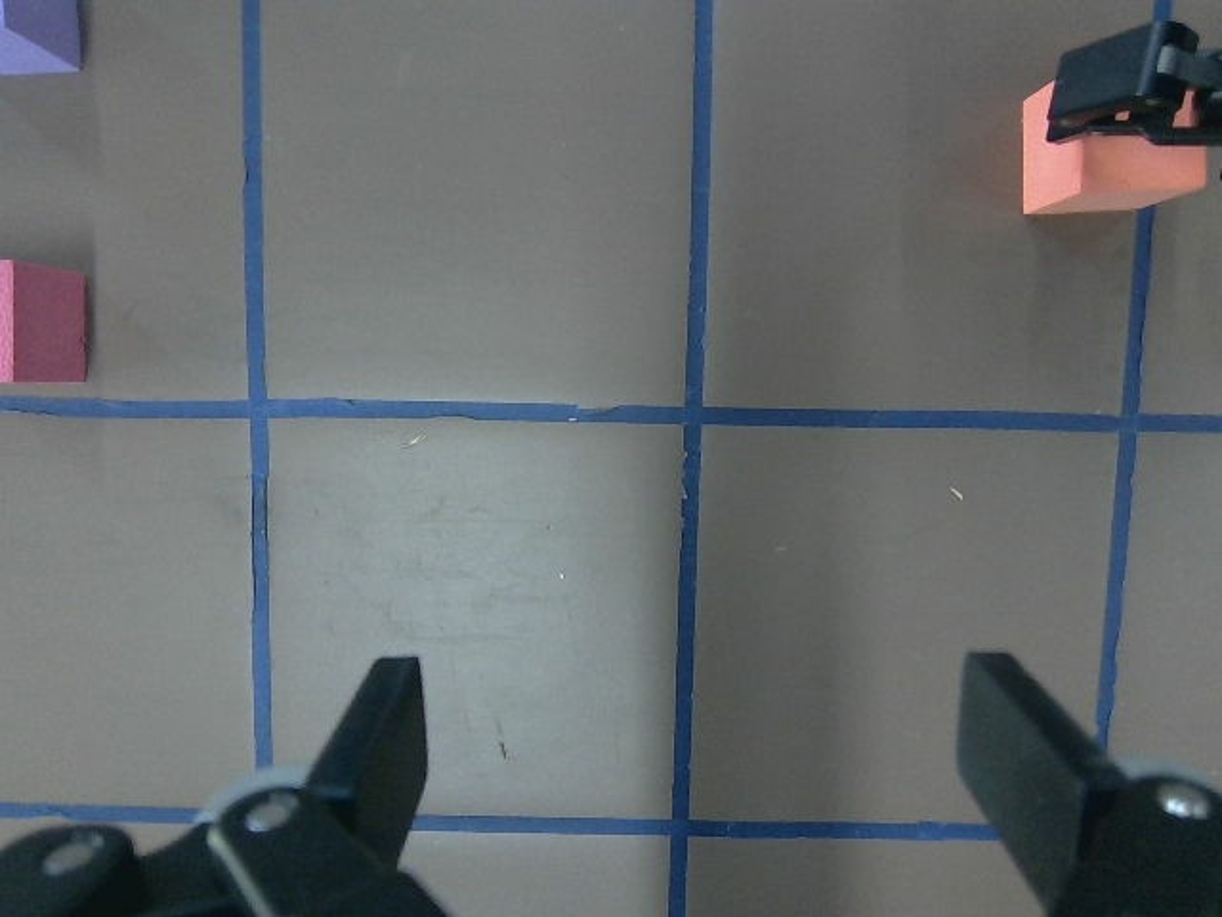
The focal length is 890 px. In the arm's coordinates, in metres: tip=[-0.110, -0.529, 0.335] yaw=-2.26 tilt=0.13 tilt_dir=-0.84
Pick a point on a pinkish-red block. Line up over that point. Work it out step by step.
Pinkish-red block: at (41, 297)
Where the gripper would land: (651, 476)
Error right in the image ≈ -0.311 m
Error up in the image ≈ 0.100 m
Image right, in the arm's axes = (cos(yaw), sin(yaw)) = (cos(-2.26), sin(-2.26)) = (-0.636, -0.772)
Image up, in the arm's axes = (-sin(yaw), cos(yaw)) = (0.772, -0.636)
Move = error right × image right + error up × image up = -0.311 × (-0.636, -0.772) + 0.100 × (0.772, -0.636) = (0.275, 0.176) m
Goal = tip + move = (-0.110, -0.529) + (0.275, 0.176) = (0.165, -0.353) m
Length of the move = √(0.275² + 0.176²) = 0.326 m
Already lined up (within 0.02 m)? 0.326 ≥ 0.02, so no
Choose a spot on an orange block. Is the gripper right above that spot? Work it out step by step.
Orange block: at (1083, 172)
Where the gripper would land: (651, 476)
Error right in the image ≈ 0.204 m
Error up in the image ≈ 0.146 m
Image right, in the arm's axes = (cos(yaw), sin(yaw)) = (cos(-2.26), sin(-2.26)) = (-0.636, -0.772)
Image up, in the arm's axes = (-sin(yaw), cos(yaw)) = (0.772, -0.636)
Move = error right × image right + error up × image up = 0.204 × (-0.636, -0.772) + 0.146 × (0.772, -0.636) = (-0.017, -0.250) m
Goal = tip + move = (-0.110, -0.529) + (-0.017, -0.250) = (-0.127, -0.779) m
Length of the move = √((-0.017)² + (-0.250)²) = 0.251 m
Lined up (within 0.02 m)? 0.251 ≥ 0.02, so no
